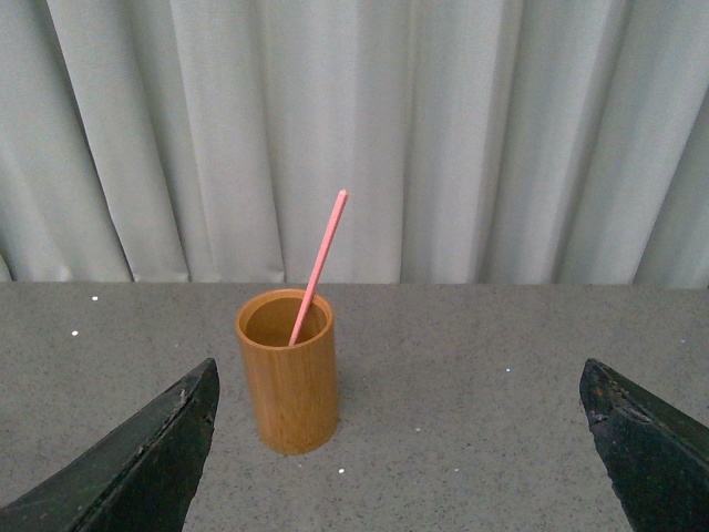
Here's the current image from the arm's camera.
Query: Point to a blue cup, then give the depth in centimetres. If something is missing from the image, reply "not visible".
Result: not visible
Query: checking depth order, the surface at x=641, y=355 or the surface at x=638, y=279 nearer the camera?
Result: the surface at x=641, y=355
